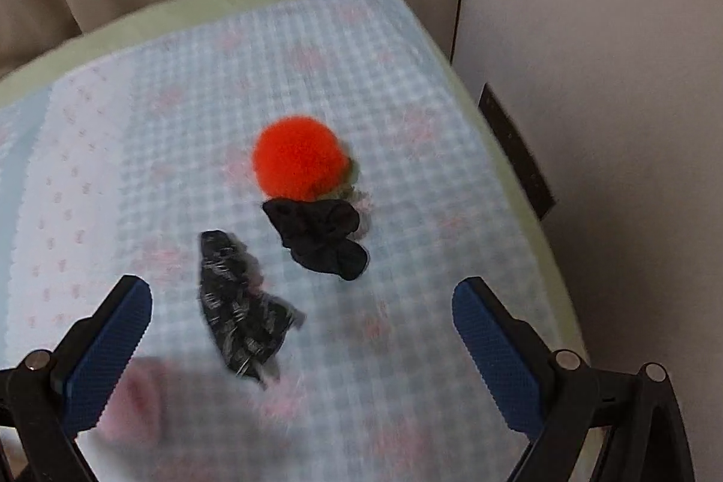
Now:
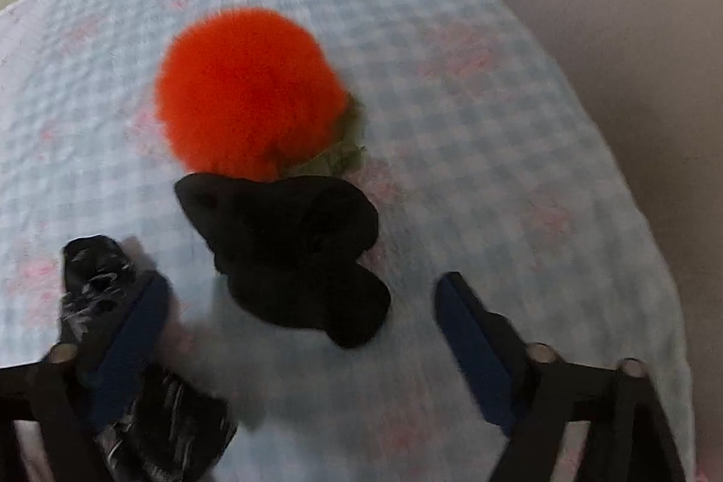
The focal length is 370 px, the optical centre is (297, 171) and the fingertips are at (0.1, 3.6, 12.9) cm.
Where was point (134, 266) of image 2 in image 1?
[237, 246]
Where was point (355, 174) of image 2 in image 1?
[351, 199]
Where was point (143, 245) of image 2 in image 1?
[238, 237]
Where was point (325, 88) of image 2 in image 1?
[338, 158]
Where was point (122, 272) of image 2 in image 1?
[233, 248]
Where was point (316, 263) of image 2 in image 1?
[332, 237]
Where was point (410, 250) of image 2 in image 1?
[377, 235]
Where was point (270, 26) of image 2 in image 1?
[311, 125]
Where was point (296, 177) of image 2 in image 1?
[323, 200]
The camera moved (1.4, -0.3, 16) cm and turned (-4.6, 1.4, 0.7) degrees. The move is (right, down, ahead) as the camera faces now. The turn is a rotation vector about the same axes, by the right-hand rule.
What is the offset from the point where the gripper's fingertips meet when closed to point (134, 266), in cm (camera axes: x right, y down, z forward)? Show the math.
Same point in image 1: (237, 246)
Lens distortion: too large to triangulate
Depth by eye ≈ 14.4 cm
Right of the camera ≈ -7.0 cm
Down from the camera ≈ 4.1 cm
From the fingertips = (right, down, depth) - fingertips = (-7.0, 4.1, 14.4) - (0.1, 3.6, 12.9) = (-7.1, 0.5, 1.5) cm
Between the fingers? no
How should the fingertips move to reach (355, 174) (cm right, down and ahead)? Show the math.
Same point in image 1: (351, 199)
Lens distortion: small
Without the rotation = (351, 199) rotated by (4.6, -1.4, -0.7) degrees = (342, 169)
Disparity in x = 342 - 355 = -13 px
Pixels from centre = 342 - 297 = 45 px
Depth = (focal length · move right - pixels from centre · move ahead) / disparity = (370 · 1.4 - 45 · 16) / (-13) = (518 - 720) / (-13) = -202 / (-13) = 15.5 cm
Right of the camera = (x - centre x) · depth / focal length = (355 - 297) · 15.5 / 370 = 2.4 cm
Down from the camera = (y - centre y) · depth / focal length = (174 - 171) · 15.5 / 370 = 0.1 cm
From the fingertips = (right, down, depth) - fingertips = (2.4, 0.1, 15.5) - (0.1, 3.6, 12.9) = (2.3, -3.5, 2.6) cm
Between the fingers? no
